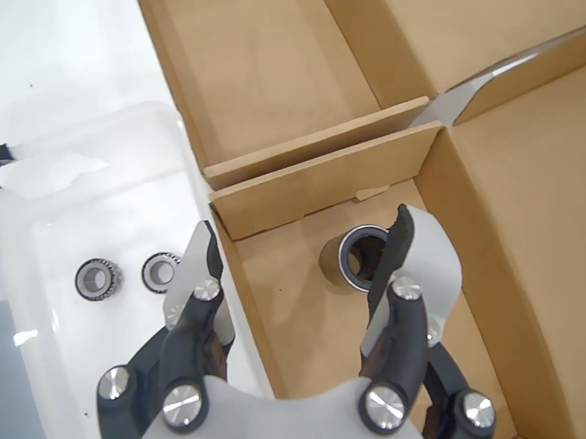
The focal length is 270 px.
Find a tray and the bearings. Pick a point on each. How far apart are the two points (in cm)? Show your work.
Tray: at (86, 133), depth ≈ 18.2 cm
Bearings: at (95, 279), depth ≈ 24.3 cm
Difference across the image ≈ 12.2 cm
Depth difference = 24.3 - 18.2 = 6.1 cm
Distance = √(difference across the image² + depth difference²) = √(12.2² + 6.1²) = 13.6 cm
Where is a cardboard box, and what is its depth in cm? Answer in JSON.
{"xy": [535, 189], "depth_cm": 19.7}
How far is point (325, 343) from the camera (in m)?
0.252
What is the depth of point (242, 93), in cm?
29.0
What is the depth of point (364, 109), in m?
0.297
